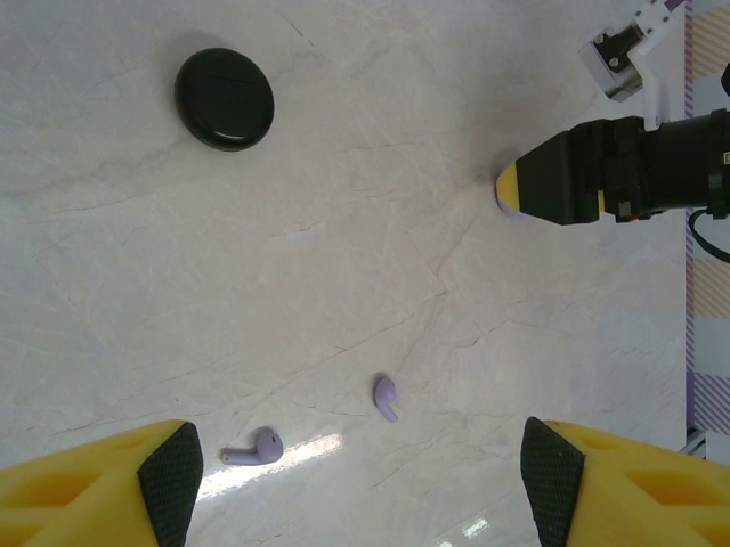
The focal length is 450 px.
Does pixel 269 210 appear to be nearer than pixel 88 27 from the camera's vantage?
No

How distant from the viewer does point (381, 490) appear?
30.6cm

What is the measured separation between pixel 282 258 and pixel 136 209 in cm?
8.0

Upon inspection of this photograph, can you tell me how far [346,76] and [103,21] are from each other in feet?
0.439

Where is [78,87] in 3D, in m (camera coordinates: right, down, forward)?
(-0.125, -0.084, 0.197)

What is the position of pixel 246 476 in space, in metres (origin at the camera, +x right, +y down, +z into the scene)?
(-0.062, 0.113, 0.249)

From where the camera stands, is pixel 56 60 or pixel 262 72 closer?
pixel 56 60

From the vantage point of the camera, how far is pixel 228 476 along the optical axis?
0.242 metres

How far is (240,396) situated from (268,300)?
2.15 inches

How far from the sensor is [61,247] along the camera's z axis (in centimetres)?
19.5

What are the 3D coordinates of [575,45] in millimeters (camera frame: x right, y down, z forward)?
(213, -226, 436)

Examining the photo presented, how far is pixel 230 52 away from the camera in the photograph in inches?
8.64

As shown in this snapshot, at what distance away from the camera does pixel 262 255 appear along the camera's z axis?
25.1 cm

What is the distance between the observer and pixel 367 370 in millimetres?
296

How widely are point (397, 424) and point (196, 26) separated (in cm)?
27.0

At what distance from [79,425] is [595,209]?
0.313 meters

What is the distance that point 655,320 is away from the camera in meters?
0.563

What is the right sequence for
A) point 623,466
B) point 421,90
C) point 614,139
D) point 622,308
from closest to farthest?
point 623,466 < point 614,139 < point 421,90 < point 622,308

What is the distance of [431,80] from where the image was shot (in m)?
0.323

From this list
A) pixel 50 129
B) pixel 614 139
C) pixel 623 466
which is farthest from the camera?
pixel 614 139

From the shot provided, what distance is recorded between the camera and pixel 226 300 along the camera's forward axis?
23.9 cm

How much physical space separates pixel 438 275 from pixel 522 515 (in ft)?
0.813

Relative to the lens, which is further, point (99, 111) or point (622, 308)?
point (622, 308)
